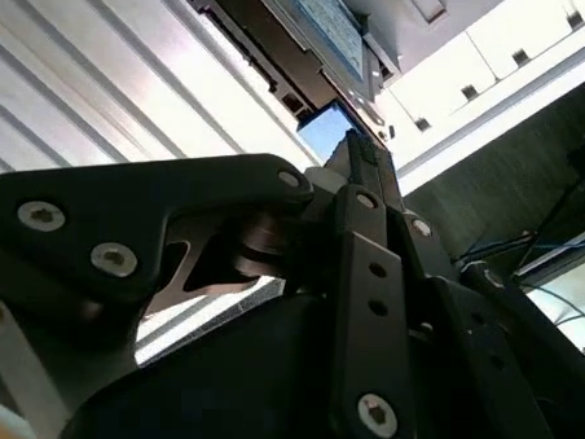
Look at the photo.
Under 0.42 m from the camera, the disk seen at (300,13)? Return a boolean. true
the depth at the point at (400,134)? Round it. approximately 0.37 m
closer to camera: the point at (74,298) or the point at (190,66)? the point at (74,298)
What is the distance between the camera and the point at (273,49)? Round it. approximately 0.19 m
